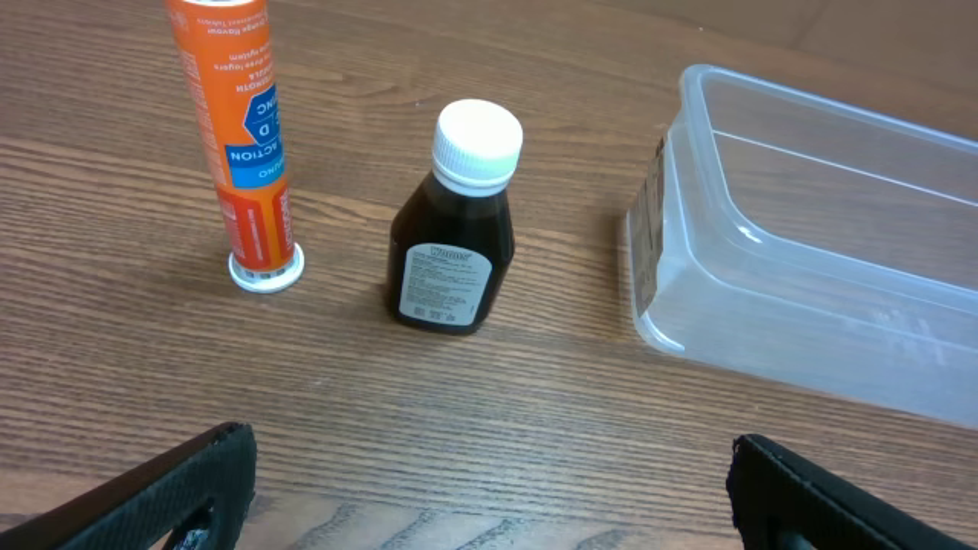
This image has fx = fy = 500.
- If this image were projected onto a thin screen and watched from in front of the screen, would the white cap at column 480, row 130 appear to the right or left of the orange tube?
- Right
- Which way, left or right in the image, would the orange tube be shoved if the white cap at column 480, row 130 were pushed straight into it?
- Left
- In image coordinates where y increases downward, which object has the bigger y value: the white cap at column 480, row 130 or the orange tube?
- The white cap
